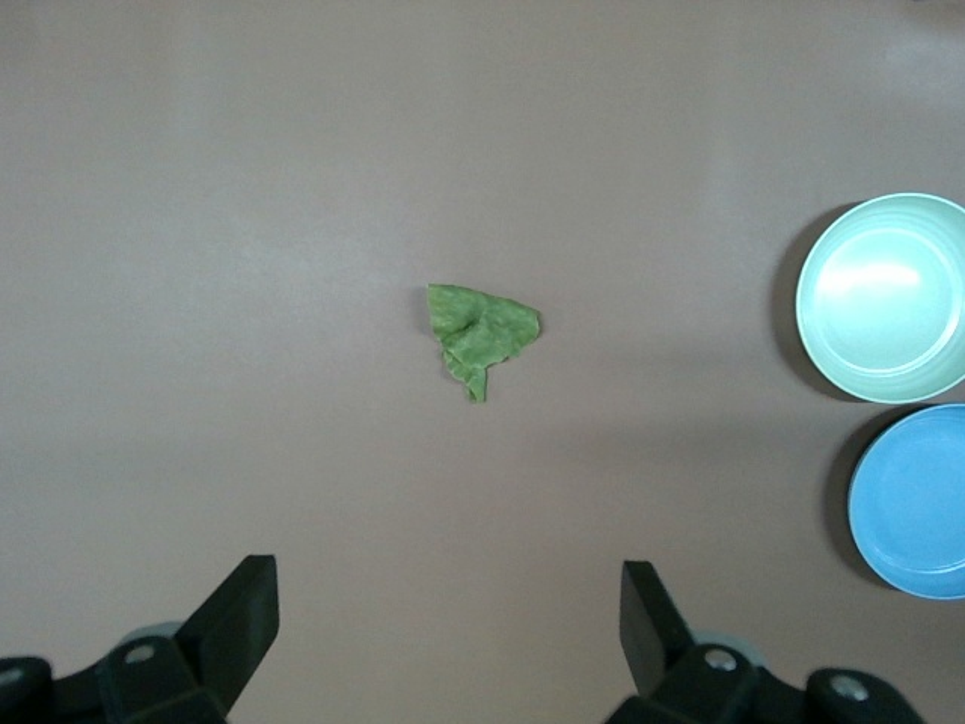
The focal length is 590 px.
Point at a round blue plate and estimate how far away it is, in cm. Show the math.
Position in the image: (906, 504)
Edges: (906, 417), (906, 592)
Apparent size = 592 - 417 = 175 px
Real size: about 17.7 cm
Distance from the camera = focal length * real size / apparent size = 590 * 17.7 / 175 = 59.7 cm
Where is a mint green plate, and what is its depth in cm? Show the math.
Position in the image: (882, 275)
Edges: (880, 198), (880, 401)
Apparent size = 401 - 198 = 203 px
Real size: about 19.3 cm
Distance from the camera = focal length * real size / apparent size = 590 * 19.3 / 203 = 56.1 cm
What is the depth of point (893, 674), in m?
0.608
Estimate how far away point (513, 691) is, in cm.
61.2
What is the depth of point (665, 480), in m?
0.590
